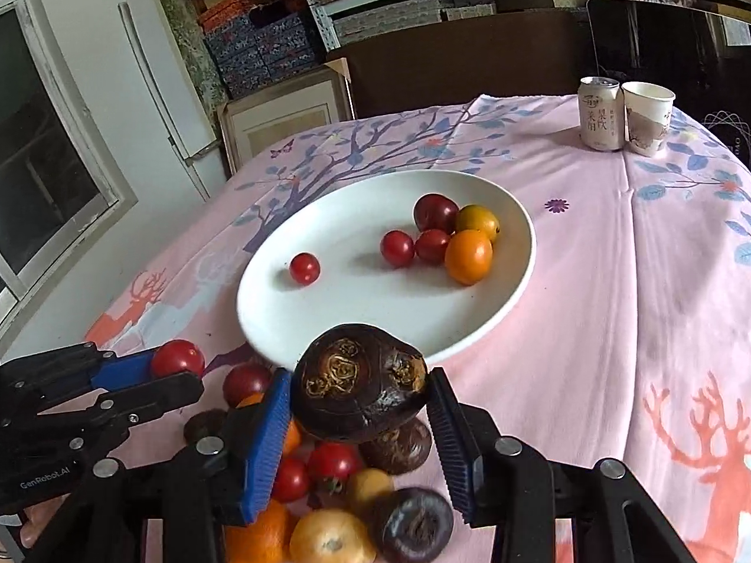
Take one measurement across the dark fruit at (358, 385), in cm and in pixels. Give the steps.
Actual size ~ 4.0 cm
Opposite edges: (354, 442), (363, 324)
Size in the image = sqrt((363 - 354)**2 + (442 - 324)**2) = 118 px
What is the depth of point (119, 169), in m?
1.138
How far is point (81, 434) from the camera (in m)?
0.108
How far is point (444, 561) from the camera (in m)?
0.142
